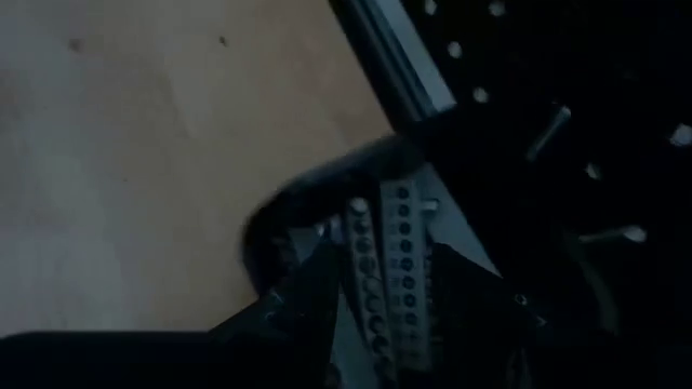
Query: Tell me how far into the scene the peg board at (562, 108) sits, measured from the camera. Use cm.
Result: 17.0 centimetres.
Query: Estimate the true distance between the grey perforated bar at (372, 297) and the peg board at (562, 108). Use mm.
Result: 131 millimetres.
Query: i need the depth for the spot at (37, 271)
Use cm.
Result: 12.9 centimetres.
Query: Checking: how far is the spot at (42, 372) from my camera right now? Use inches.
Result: 1.4 inches.
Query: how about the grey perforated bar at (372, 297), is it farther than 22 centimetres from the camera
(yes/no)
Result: No.
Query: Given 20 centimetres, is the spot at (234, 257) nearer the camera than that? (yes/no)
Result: Yes.
